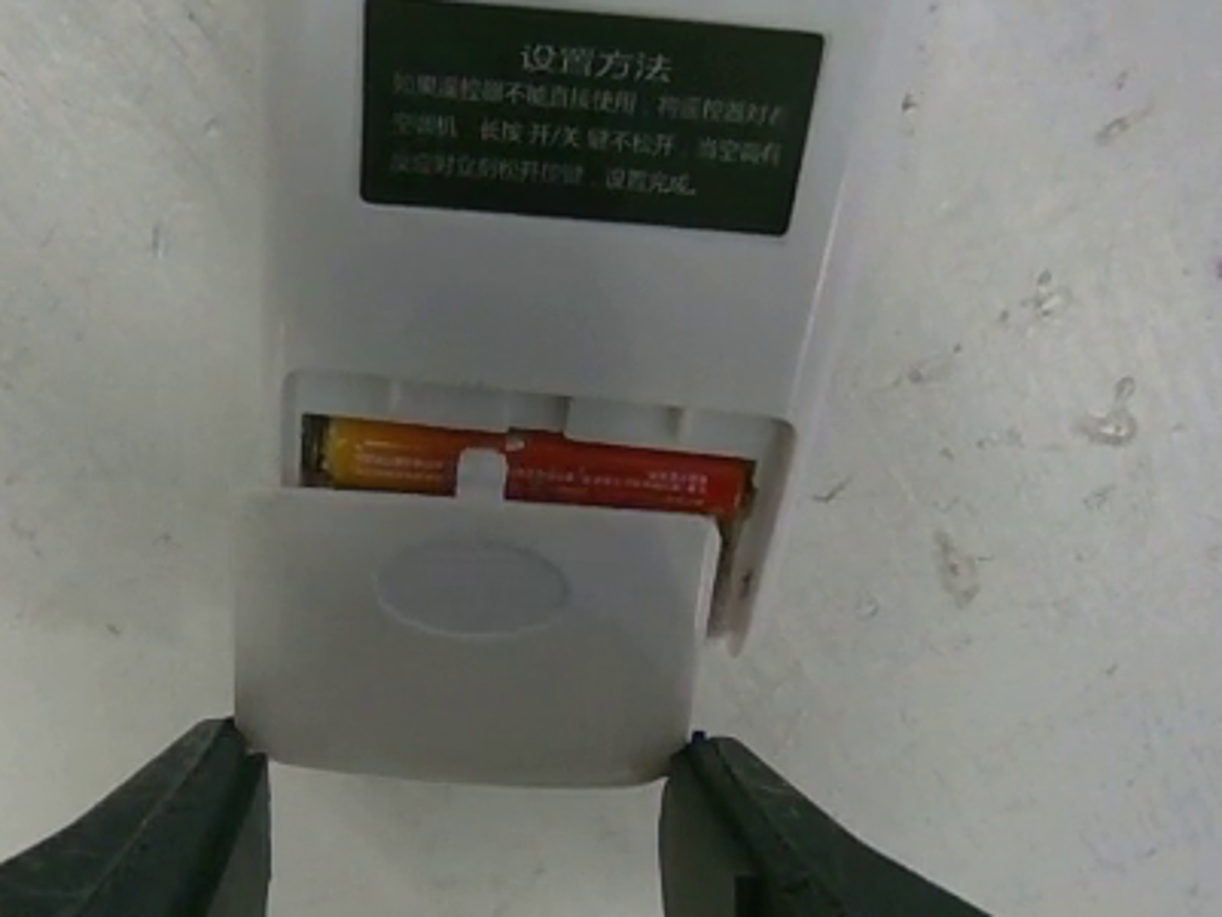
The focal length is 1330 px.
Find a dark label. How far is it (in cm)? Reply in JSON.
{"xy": [568, 114], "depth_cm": 10.8}
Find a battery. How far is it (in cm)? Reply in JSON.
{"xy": [361, 455], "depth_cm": 13.0}
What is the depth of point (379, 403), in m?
0.126
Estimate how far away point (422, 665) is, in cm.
13.9
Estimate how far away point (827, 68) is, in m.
0.107
